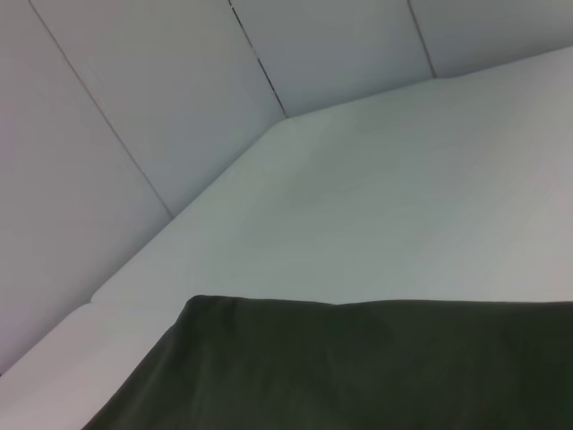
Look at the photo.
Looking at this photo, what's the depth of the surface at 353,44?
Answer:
1029 mm
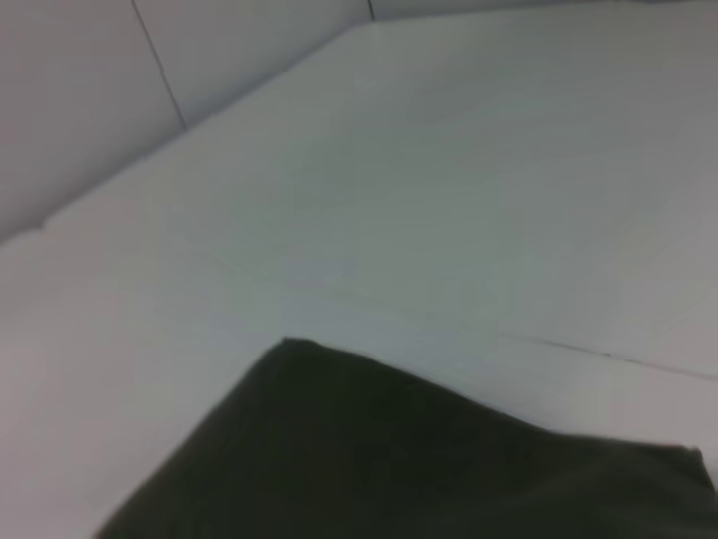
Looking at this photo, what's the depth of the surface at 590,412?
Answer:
318 mm
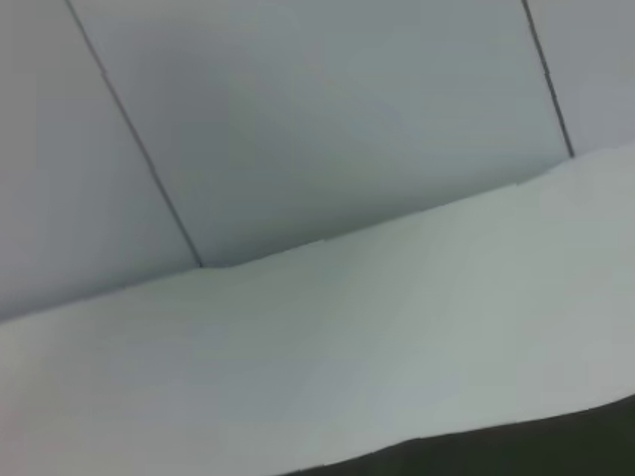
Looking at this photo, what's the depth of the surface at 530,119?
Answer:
801 mm
